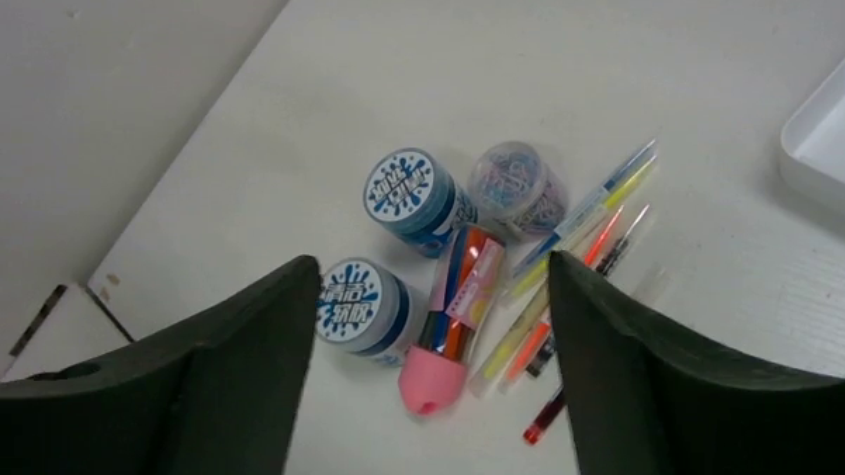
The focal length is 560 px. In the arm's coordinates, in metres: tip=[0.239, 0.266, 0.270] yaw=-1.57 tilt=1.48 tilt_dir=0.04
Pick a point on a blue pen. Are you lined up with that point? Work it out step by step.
Blue pen: at (577, 217)
Going straight down, the gripper lands at: (631, 425)
Gap right in the image ≈ -0.010 m
Gap up in the image ≈ 0.140 m
Image right, in the arm's axes = (cos(yaw), sin(yaw)) = (cos(-1.57), sin(-1.57)) = (0.001, -1.000)
Image up, in the arm's axes = (-sin(yaw), cos(yaw)) = (1.000, 0.001)
Move = gap right × image right + gap up × image up = -0.010 × (0.001, -1.000) + 0.140 × (1.000, 0.001) = (0.140, 0.010) m
Target = tip + move = (0.239, 0.266) + (0.140, 0.010) = (0.379, 0.276) m
Length of the move = √(0.140² + 0.010²) = 0.140 m
Lined up (within 0.02 m)? 0.140 ≥ 0.02, so no
